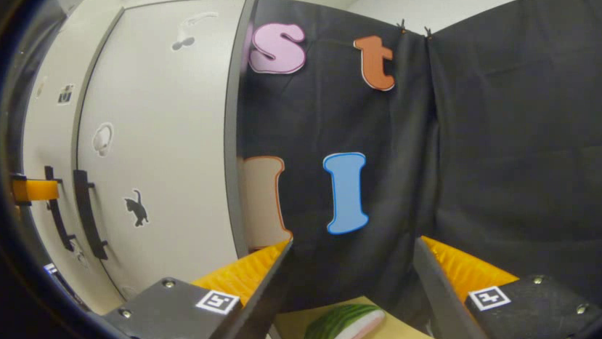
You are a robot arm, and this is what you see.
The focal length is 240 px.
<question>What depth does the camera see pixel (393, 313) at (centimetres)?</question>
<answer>Approximately 88.3 cm.</answer>
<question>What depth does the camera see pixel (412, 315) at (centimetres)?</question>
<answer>Approximately 89.0 cm.</answer>
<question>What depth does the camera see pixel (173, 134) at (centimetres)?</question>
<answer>Approximately 27.7 cm.</answer>
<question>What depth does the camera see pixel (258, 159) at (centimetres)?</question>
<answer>Approximately 67.8 cm.</answer>
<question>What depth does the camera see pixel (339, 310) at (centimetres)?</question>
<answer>Approximately 61.9 cm.</answer>
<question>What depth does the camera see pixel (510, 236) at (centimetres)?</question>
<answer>Approximately 52.6 cm.</answer>
